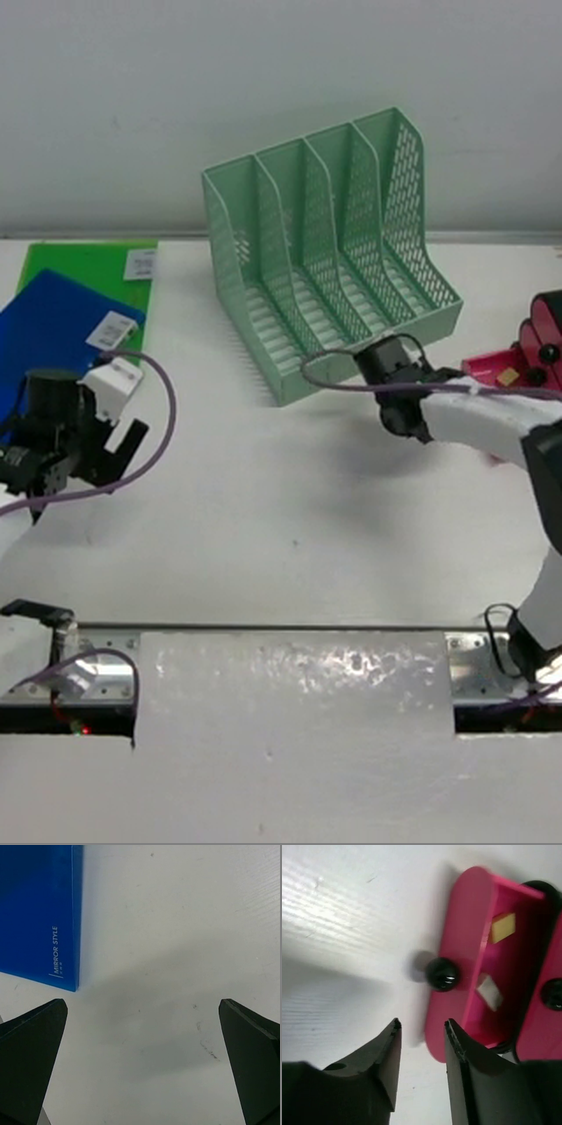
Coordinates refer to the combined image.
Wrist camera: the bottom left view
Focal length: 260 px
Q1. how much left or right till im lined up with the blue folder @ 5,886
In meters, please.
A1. 0.165 meters left or so.

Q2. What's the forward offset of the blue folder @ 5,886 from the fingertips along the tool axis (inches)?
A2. 7.4 inches ahead.

